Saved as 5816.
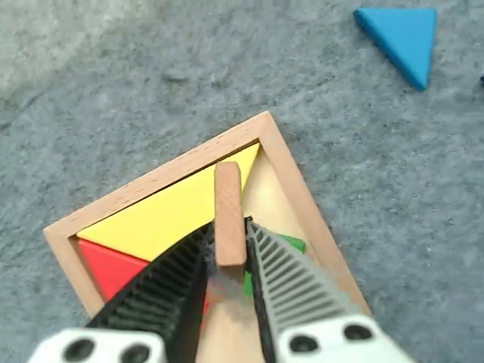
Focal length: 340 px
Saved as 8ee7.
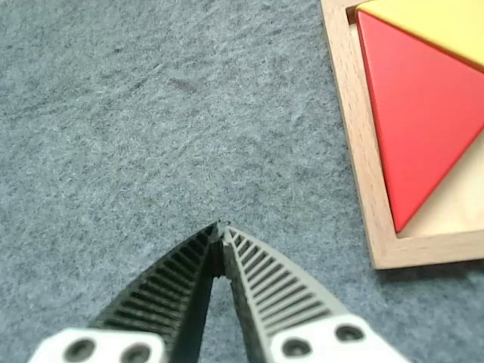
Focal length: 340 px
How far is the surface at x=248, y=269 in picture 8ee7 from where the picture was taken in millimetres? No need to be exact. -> 104 millimetres.
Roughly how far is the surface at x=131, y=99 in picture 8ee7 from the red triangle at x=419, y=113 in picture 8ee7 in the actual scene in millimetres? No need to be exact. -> 137 millimetres.
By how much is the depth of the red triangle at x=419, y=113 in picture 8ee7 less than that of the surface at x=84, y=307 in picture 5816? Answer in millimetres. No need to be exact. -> 43 millimetres.
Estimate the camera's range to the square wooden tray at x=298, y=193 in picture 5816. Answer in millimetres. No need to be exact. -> 158 millimetres.
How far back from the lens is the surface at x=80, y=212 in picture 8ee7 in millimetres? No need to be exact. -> 174 millimetres.
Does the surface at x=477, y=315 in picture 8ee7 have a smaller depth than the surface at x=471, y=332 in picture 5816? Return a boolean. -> True
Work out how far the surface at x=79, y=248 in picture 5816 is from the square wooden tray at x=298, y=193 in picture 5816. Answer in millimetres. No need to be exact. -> 107 millimetres.
